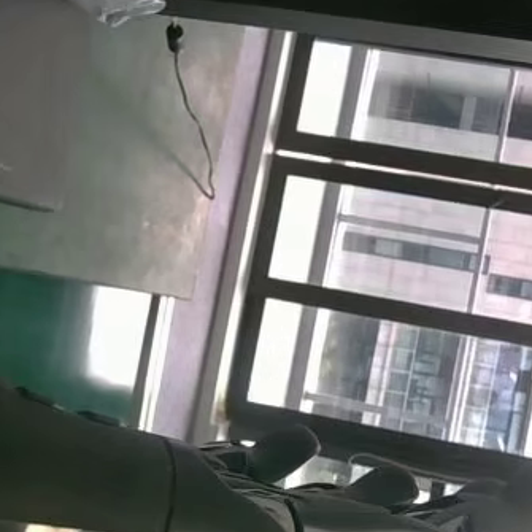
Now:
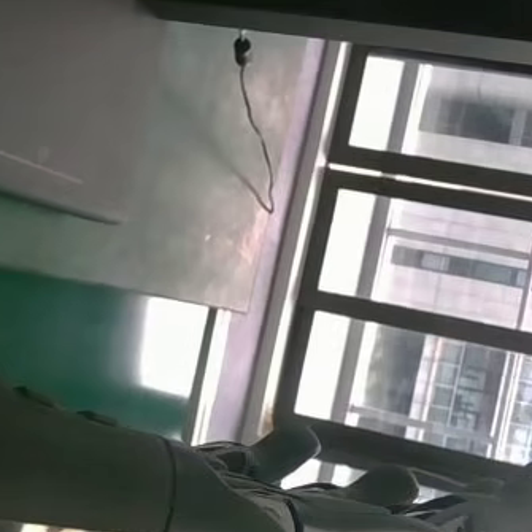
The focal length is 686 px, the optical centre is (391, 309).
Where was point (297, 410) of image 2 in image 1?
[250, 398]
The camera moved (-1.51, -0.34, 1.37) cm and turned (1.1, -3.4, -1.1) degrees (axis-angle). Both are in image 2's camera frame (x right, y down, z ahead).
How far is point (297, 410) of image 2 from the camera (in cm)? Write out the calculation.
Same point in image 1: (250, 398)
Lens distortion: small
Corrected for the turn = (250, 398) rotated by (-1.1, 3.4, 1.1) degrees = (290, 408)
Shift in x = 290 - 297 = -7 px, too small to triangulate
Depth ≈ 177.8 cm
